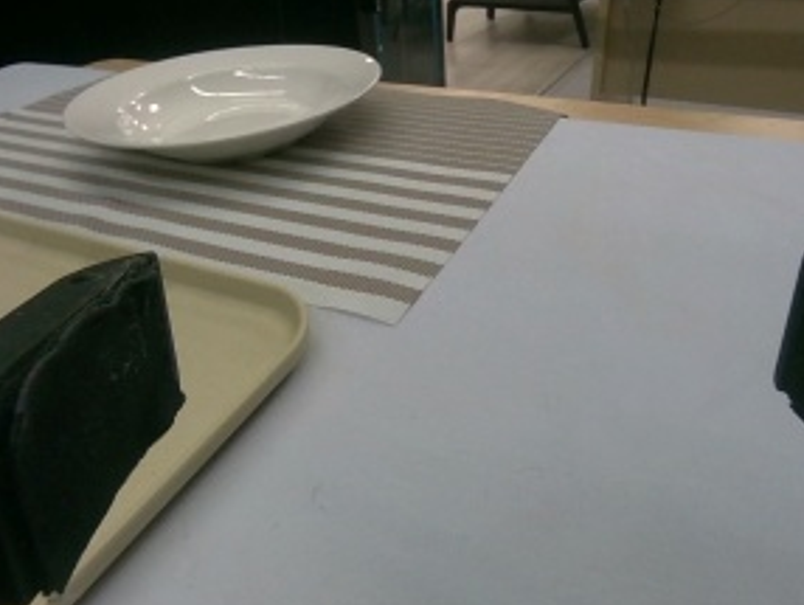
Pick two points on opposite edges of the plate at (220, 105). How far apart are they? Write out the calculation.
True size ≈ 19.5 cm
Edges: (69, 127), (375, 83)
Size in pixels = √((375 − 69)² + (127 − 83)²) = 309 px
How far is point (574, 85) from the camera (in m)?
2.629
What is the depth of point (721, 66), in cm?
137.3
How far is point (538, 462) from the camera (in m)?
0.192
